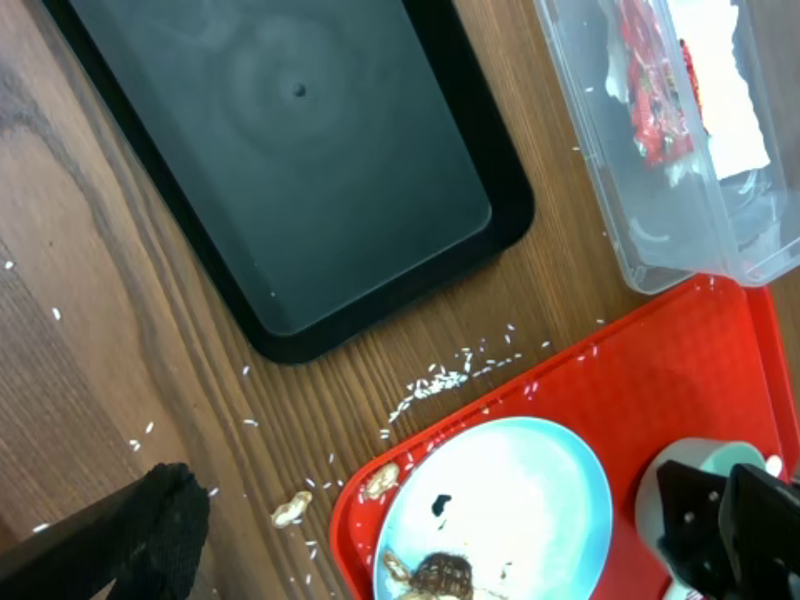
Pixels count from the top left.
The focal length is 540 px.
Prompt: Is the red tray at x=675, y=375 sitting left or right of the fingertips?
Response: Should be right.

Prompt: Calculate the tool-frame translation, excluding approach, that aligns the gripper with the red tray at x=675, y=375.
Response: In the tool frame, pointing the fingers straight at the red tray at x=675, y=375 calls for a shift of 177 mm right and 182 mm down.

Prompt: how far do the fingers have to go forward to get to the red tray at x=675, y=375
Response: Still 307 mm.

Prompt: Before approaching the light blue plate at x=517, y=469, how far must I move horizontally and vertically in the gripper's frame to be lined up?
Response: The sideways and vertical offset from the gripper's axis to the light blue plate at x=517, y=469 is 39 mm right and 206 mm down.

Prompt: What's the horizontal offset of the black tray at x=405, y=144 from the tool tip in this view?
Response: 36 mm left to line up with the black tray at x=405, y=144.

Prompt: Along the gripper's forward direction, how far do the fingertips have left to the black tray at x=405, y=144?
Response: I'd say 279 mm.

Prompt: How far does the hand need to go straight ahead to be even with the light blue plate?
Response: About 223 mm.

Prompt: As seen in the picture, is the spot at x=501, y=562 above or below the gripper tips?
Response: The spot at x=501, y=562 appears below the gripper tips in the picture.

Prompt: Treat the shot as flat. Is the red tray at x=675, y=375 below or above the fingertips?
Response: In the shot, the red tray at x=675, y=375 is above the fingertips.

